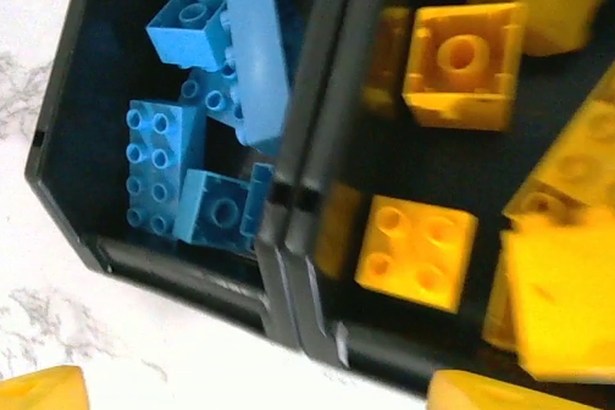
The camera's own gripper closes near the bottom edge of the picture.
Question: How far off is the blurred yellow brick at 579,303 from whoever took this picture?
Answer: about 12.4 centimetres

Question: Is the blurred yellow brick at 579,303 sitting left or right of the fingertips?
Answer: right

